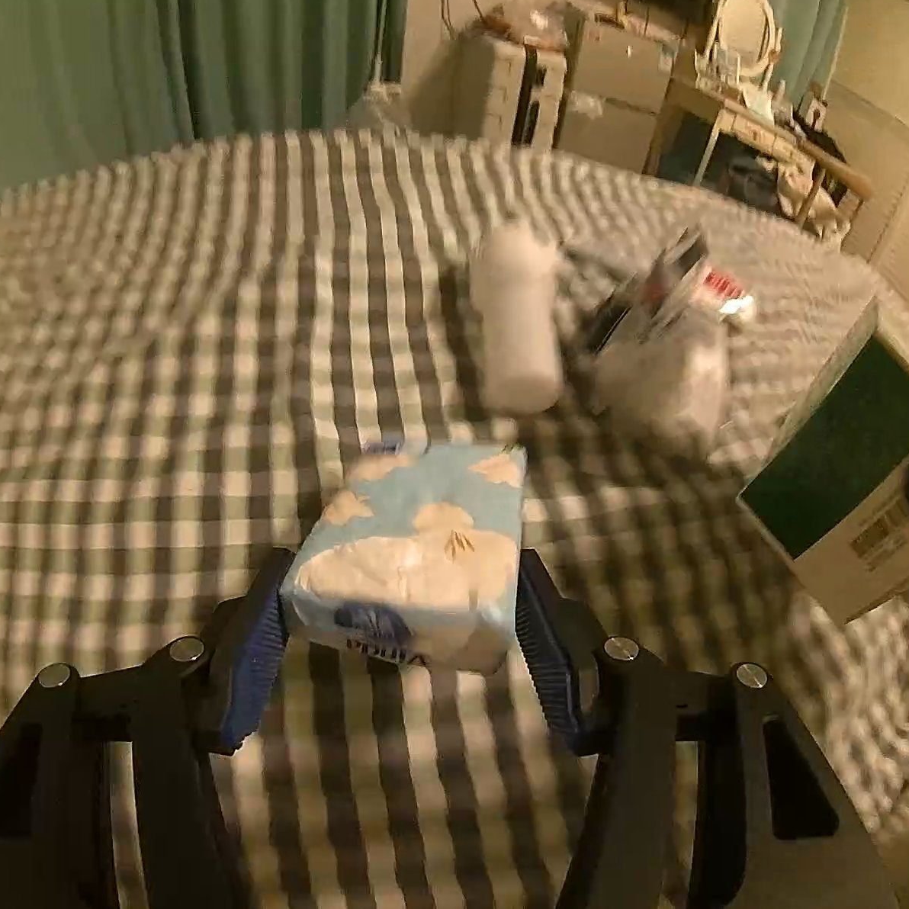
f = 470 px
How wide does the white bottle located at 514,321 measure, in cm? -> About 3.4 cm.
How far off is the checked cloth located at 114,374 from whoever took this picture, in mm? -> Roughly 189 mm.
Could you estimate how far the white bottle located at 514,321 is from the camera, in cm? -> The camera is 20.0 cm from the white bottle located at 514,321.
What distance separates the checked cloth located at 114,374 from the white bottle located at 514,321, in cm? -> Roughly 18.6 cm in a straight line.
